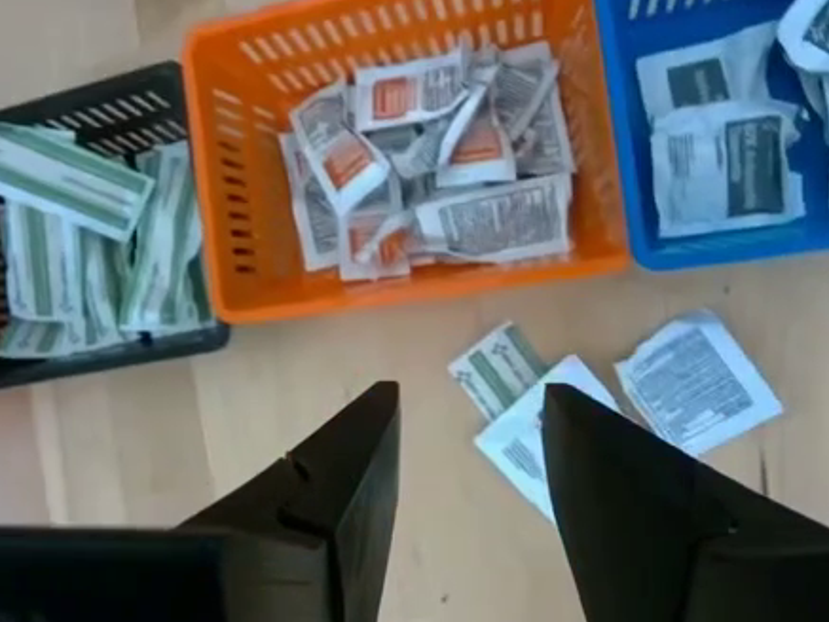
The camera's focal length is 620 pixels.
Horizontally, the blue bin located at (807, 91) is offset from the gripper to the right.
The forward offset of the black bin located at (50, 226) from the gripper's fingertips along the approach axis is 16.5 cm.
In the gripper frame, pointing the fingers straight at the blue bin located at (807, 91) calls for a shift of 13.2 cm to the right and 5.4 cm up.
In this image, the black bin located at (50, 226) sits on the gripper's left.
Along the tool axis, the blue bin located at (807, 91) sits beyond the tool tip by 13.9 cm.
